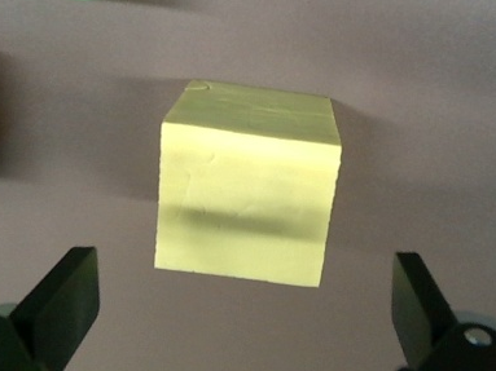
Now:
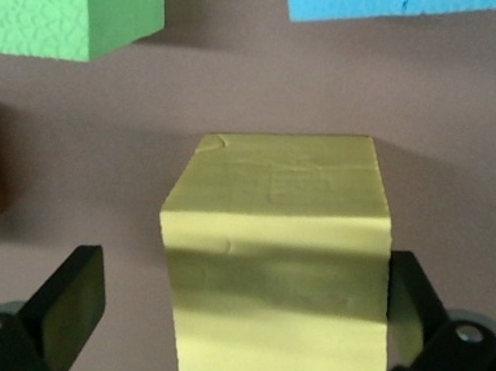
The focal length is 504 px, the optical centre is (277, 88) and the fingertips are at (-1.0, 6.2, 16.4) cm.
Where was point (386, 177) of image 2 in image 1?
[339, 124]
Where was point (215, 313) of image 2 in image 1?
[193, 212]
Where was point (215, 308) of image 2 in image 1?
[194, 208]
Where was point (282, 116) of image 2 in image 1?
[239, 69]
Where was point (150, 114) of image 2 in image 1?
[127, 63]
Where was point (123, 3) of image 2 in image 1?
out of view
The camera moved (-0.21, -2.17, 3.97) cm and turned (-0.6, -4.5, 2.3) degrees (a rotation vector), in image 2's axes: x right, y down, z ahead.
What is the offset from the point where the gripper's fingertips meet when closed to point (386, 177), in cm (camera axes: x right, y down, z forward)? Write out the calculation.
Match in image 1: (339, 124)
Lens distortion: small
With the camera's turn undone = (339, 124) rotated by (0.6, 4.5, -2.3) degrees = (381, 116)
Disparity in y = 116 - 177 = -61 px
Pixels from centre = 116 - 88 = 28 px
Depth = (focal length * move down - pixels from centre * move ahead) / disparity = (504 * (-2.17) - 28 * 3.97) / (-61) = (-1093.68 - 111.16) / (-61) = -1204.84 / (-61) = 19.8 cm
Right of the camera = (x - centre x) * depth / focal length = (386 - 277) * 19.8 / 504 = 4.3 cm
Down from the camera = (y - centre y) * depth / focal length = (177 - 88) * 19.8 / 504 = 3.5 cm
Offset = (right, down, depth) - fingertips = (4.3, 3.5, 19.8) - (-1.0, 6.2, 16.4) = (5.3, -2.7, 3.4) cm
If I closed now, would that point be between the fingertips? no
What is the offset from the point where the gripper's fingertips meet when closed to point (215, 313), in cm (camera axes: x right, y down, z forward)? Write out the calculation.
Match in image 1: (193, 212)
Lens distortion: small
With the camera's turn undone = (193, 212) rotated by (0.6, 4.5, -2.3) degrees = (238, 208)
Disparity in y = 208 - 313 = -105 px
Pixels from centre = 208 - 88 = 120 px
Depth = (focal length * move down - pixels from centre * move ahead) / disparity = (504 * (-2.17) - 120 * 3.97) / (-105) = (-1093.68 - 476.4) / (-105) = -1570.08 / (-105) = 15.0 cm
Right of the camera = (x - centre x) * depth / focal length = (215 - 277) * 15.0 / 504 = -1.8 cm
Down from the camera = (y - centre y) * depth / focal length = (313 - 88) * 15.0 / 504 = 6.7 cm
Offset = (right, down, depth) - fingertips = (-1.8, 6.7, 15.0) - (-1.0, 6.2, 16.4) = (-0.8, 0.5, -1.4) cm
If I closed now, would that point be between the fingertips? yes
